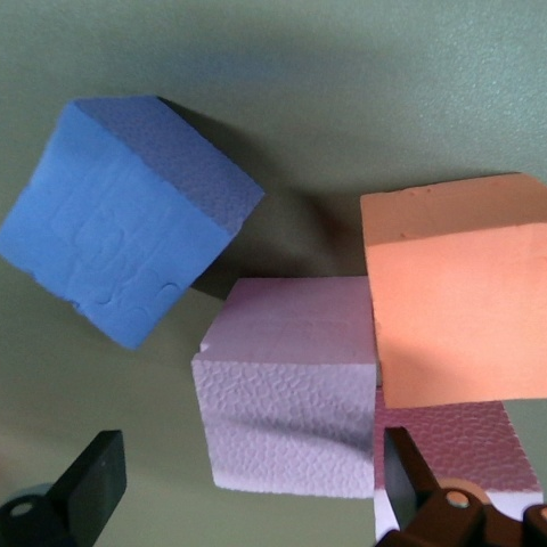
Would the pale pink matte foam cube at x=467, y=441 be in the half of this photo touching the neighbouring image if the neighbour went on the left?
Answer: no
Which thirds line would the pale pink matte foam cube at x=467, y=441 have to cross the centre of the frame to reach: left or right?
Answer: left
